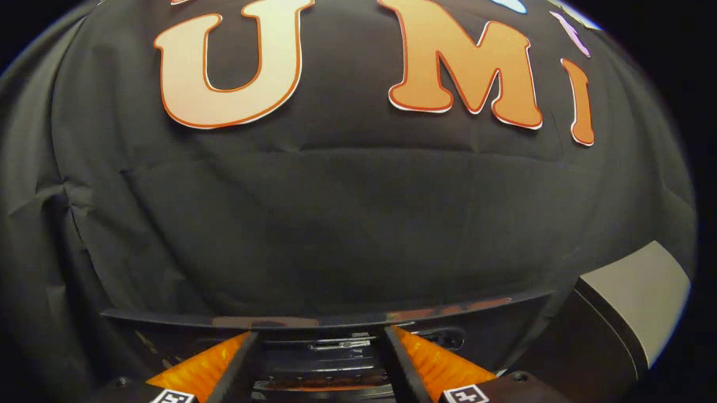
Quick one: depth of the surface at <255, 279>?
roughly 52.3 cm

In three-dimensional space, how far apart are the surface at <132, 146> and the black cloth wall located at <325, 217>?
roughly 47.5 cm

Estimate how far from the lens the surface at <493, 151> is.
roughly 48.6 cm

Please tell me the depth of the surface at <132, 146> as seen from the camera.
roughly 39.5 cm

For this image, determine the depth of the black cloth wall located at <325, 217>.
roughly 49.0 cm

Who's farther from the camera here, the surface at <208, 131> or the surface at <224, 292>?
the surface at <224, 292>

